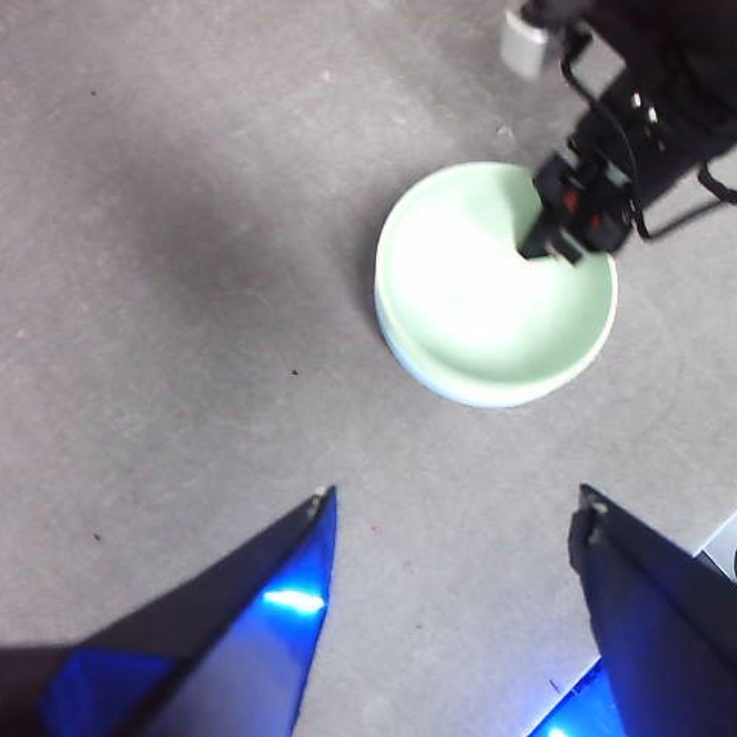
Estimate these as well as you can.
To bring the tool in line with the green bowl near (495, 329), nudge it right.
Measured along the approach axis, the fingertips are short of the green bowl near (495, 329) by 31.9 cm.
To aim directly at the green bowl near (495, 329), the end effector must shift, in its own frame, down.
